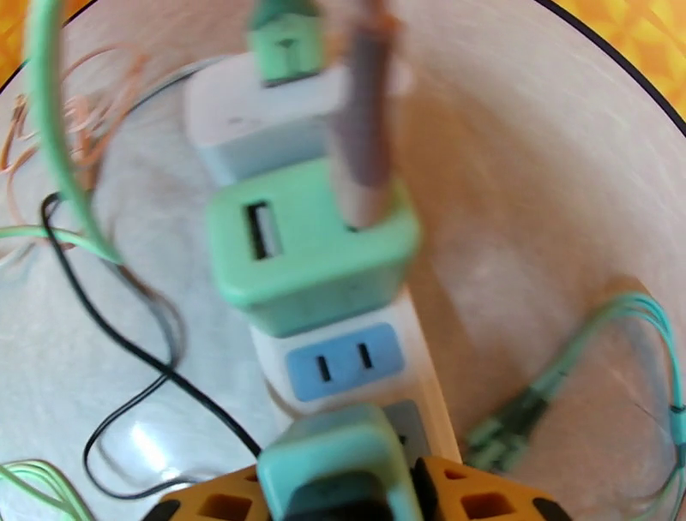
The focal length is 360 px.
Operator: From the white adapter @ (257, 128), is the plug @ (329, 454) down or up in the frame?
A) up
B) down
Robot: B
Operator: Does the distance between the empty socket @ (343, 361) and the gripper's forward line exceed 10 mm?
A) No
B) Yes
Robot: B
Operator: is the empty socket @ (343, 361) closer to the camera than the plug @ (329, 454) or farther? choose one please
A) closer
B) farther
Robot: B
